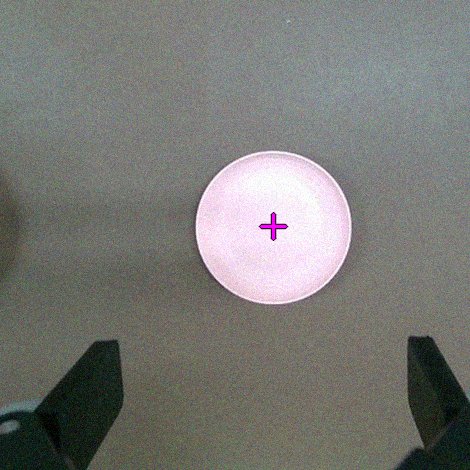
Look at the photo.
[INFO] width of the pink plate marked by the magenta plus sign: 200 mm
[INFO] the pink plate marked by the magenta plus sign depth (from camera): 634 mm
